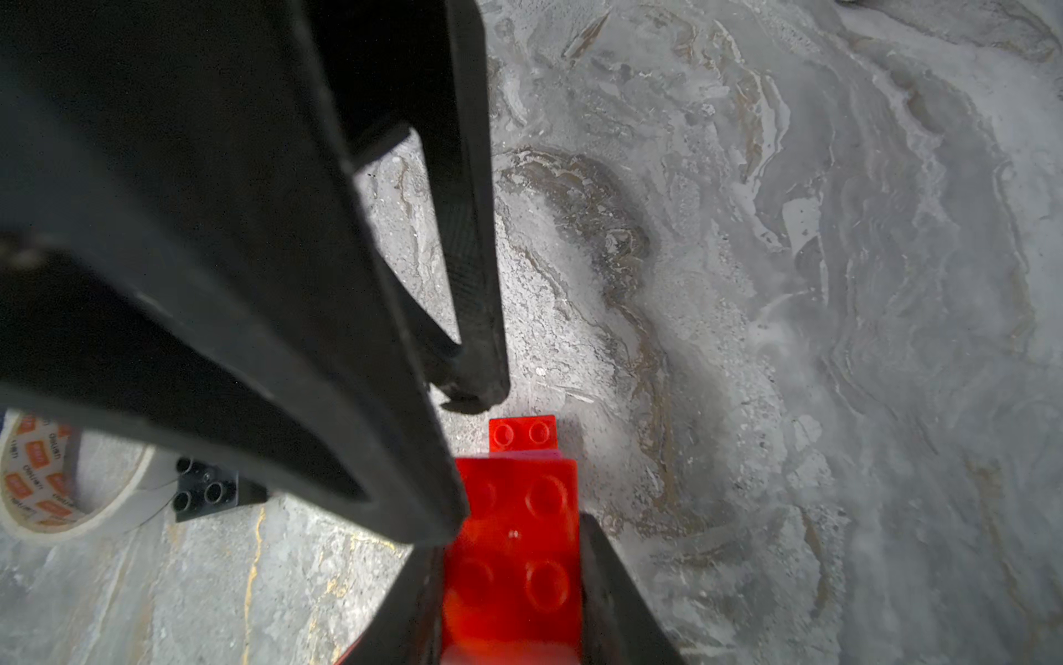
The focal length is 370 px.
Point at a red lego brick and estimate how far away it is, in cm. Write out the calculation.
Pixel: (511, 562)
Endpoints: (444, 560), (579, 560)
Span in the image = 579 - 444 = 135 px
Real span ≈ 3.0 cm
Distance = focal length * real span / span in the image = 370 * 3.0 / 135 = 8.2 cm
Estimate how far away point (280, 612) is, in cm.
17.5
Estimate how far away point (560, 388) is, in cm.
19.4
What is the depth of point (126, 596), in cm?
18.4
